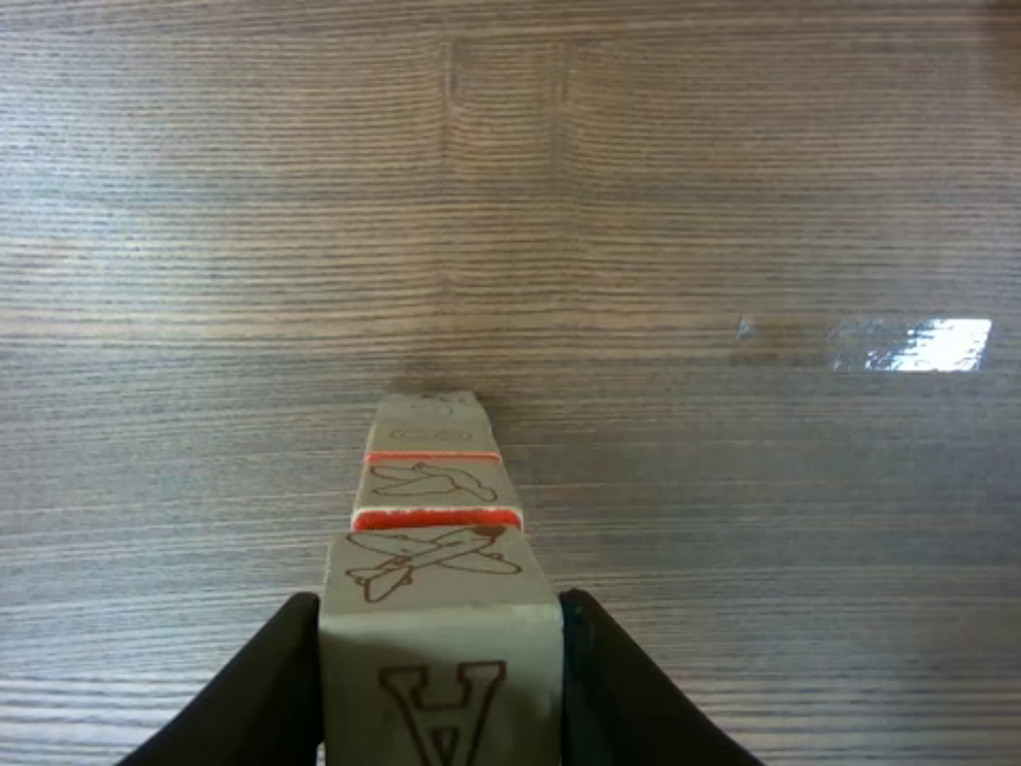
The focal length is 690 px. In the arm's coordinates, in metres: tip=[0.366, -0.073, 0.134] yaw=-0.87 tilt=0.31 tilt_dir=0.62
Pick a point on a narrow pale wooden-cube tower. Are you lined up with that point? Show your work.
Narrow pale wooden-cube tower: at (439, 609)
Where the gripper would land: (436, 629)
Gap right in the picture ≈ 0.000 m
Gap up in the picture ≈ 0.006 m
Picture right, in the arm's axes = (cos(yaw), sin(yaw)) = (cos(-0.87), sin(-0.87)) = (0.645, -0.764)
Picture up, in the arm's axes = (-sin(yaw), cos(yaw)) = (0.764, 0.645)
Move = gap right * picture right + gap up * picture up = 0.000 * (0.645, -0.764) + 0.006 * (0.764, 0.645) = (0.005, 0.004) m
Target = tip + move = (0.366, -0.073) + (0.005, 0.004) = (0.371, -0.069) m
Distance to move = sqrt(0.005^2 + 0.004^2) = 0.006 m
Lined up (within 0.02 m)? 0.006 < 0.02, so yes
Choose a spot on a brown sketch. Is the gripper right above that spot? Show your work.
Brown sketch: at (454, 550)
Where the gripper would land: (436, 629)
Gap right in the picture ≈ 0.002 m
Gap up in the picture ≈ 0.007 m
Picture right, in the arm's axes = (cos(yaw), sin(yaw)) = (cos(-0.87), sin(-0.87)) = (0.645, -0.764)
Picture up, in the arm's axes = (-sin(yaw), cos(yaw)) = (0.764, 0.645)
Move = gap right * picture right + gap up * picture up = 0.002 * (0.645, -0.764) + 0.007 * (0.764, 0.645) = (0.007, 0.003) m
Target = tip + move = (0.366, -0.073) + (0.007, 0.003) = (0.373, -0.070) m
Distance to move = sqrt(0.007^2 + 0.003^2) = 0.008 m
Lined up (within 0.02 m)? 0.008 < 0.02, so yes
